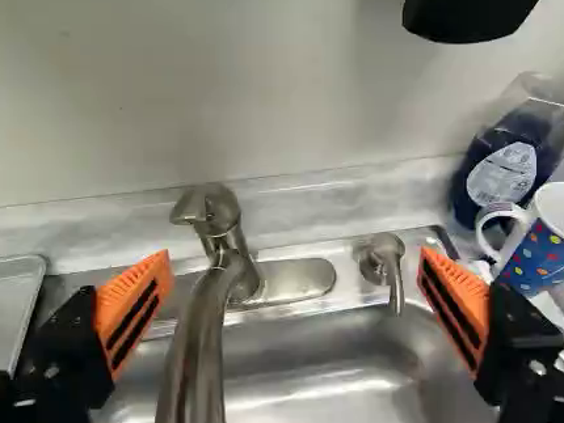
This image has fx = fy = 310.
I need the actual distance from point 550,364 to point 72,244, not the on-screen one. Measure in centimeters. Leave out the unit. 50.2
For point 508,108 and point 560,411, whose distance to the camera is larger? point 508,108
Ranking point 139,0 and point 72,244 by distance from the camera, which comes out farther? point 72,244
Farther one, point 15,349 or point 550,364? point 15,349
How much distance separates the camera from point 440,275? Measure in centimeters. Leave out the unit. 15.3
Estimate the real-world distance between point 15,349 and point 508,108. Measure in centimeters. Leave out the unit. 61.5
